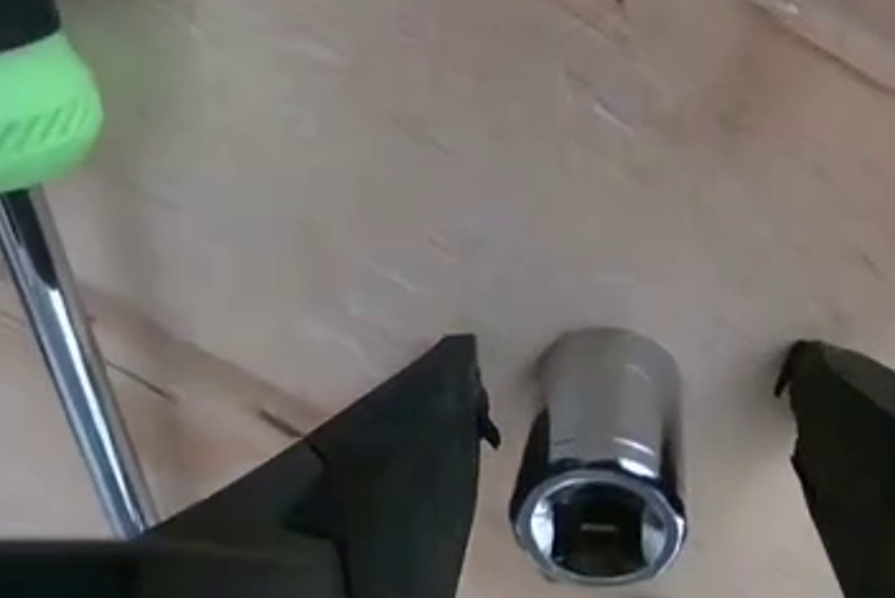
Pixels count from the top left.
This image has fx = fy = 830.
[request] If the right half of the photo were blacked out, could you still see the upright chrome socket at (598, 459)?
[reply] No.
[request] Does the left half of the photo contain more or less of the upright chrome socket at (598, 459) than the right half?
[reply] Less.
